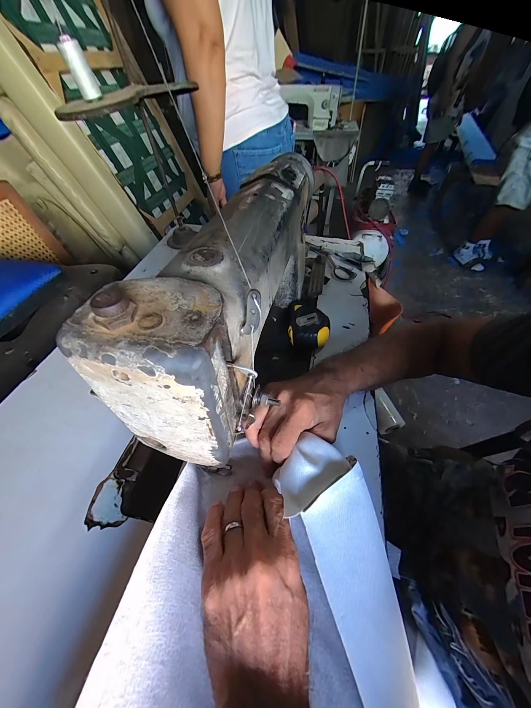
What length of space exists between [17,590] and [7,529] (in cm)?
6.3

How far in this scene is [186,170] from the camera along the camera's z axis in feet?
4.746

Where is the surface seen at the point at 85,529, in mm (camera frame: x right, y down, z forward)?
(-190, 185, 261)

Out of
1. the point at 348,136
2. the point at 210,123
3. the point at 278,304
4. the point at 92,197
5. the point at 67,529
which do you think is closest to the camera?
the point at 67,529

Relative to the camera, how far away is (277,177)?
0.980 ft

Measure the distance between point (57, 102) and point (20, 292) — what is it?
806 mm

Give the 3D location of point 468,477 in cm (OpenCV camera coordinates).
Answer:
(36.6, 22.2, 44.6)

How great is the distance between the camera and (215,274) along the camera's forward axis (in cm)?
15.4

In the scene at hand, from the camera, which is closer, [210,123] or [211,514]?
[211,514]

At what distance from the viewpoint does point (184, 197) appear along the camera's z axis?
4.649 ft

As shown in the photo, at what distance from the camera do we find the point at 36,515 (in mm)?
273

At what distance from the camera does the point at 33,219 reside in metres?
0.779

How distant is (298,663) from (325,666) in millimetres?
52

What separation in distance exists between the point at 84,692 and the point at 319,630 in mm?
172

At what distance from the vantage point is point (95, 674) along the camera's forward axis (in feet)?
0.564

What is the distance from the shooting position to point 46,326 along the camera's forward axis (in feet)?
1.756

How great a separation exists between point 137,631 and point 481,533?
379mm

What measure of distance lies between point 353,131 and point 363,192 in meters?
0.400

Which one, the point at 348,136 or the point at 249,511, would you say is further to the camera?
the point at 348,136

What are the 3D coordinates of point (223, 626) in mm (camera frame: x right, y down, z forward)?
(-29, 190, 173)

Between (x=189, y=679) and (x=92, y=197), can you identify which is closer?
(x=189, y=679)

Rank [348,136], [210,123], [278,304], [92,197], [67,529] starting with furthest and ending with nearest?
[348,136]
[92,197]
[210,123]
[278,304]
[67,529]

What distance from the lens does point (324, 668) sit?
0.194m
